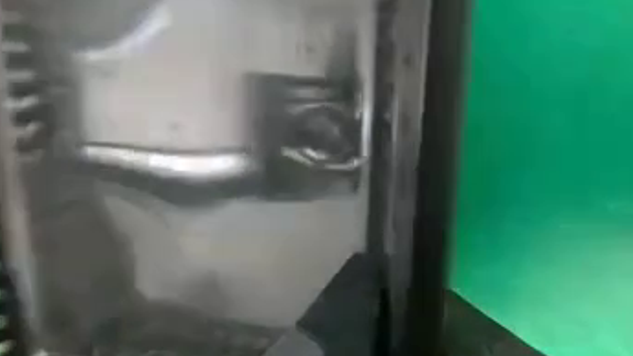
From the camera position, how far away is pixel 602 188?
13.8 cm

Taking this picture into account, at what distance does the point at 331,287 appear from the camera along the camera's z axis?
9.1 cm

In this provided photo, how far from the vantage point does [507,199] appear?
0.15m

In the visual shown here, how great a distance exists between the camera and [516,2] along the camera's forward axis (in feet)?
0.46

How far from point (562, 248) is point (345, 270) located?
7.3 cm

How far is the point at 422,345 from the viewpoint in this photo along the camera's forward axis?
0.240 ft

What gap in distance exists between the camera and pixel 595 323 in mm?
144

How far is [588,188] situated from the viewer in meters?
0.14

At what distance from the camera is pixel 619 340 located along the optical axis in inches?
5.58

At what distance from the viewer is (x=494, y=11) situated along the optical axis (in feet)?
0.47

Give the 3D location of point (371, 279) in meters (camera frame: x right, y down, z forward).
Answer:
(0.009, 0.016, 0.094)

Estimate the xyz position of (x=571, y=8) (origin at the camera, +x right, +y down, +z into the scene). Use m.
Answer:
(0.059, -0.039, 0.136)

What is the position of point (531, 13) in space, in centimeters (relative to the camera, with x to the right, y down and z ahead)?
(5.1, -3.9, 14.0)
